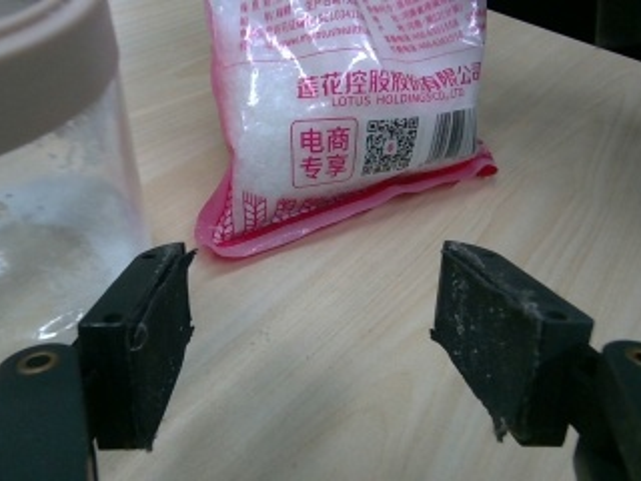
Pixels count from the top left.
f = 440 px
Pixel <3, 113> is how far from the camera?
6.4 centimeters

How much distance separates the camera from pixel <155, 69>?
24.0 centimeters

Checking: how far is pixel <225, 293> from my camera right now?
14.4 centimeters

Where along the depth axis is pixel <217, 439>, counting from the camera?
11.2 centimeters

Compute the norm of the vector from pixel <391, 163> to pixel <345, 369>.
8.3 centimeters

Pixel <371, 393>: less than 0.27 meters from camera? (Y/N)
Y

